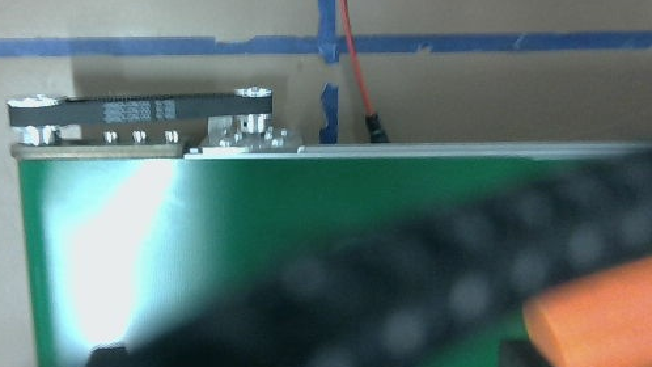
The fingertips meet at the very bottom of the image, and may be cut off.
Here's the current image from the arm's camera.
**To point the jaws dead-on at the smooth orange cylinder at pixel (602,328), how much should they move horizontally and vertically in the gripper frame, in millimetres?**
The in-plane displacement from the gripper axis to the smooth orange cylinder at pixel (602,328) amounts to 124 millimetres to the right and 28 millimetres down.

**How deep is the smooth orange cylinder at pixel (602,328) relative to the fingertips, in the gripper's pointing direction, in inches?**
The smooth orange cylinder at pixel (602,328) is 3.1 inches ahead.

